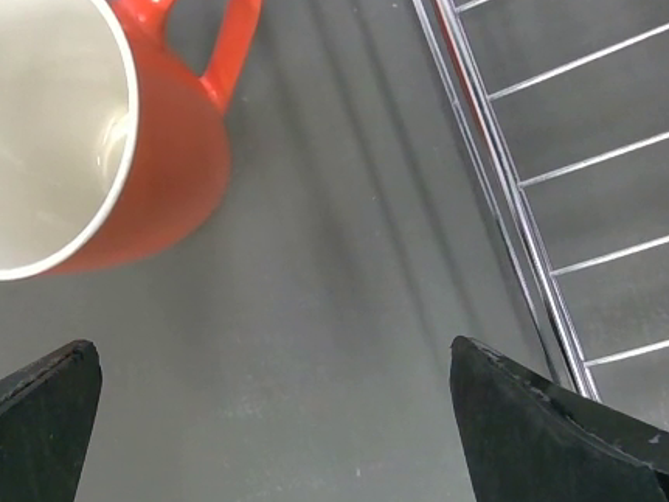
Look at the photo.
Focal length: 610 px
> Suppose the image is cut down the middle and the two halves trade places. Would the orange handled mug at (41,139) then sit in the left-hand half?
no
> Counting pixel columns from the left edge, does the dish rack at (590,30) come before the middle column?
no
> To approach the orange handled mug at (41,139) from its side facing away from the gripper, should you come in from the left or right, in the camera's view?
left
